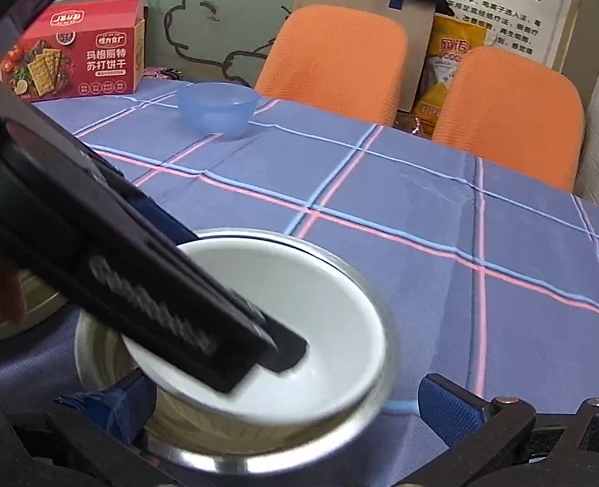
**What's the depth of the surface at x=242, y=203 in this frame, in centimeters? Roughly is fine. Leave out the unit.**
36

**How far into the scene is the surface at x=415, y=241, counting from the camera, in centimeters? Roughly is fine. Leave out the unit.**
35

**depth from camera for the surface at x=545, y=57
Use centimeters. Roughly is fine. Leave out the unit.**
111

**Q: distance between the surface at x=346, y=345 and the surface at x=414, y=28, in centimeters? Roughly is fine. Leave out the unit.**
120

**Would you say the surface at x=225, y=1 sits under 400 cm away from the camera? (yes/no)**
Yes

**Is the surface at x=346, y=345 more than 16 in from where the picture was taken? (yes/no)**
No

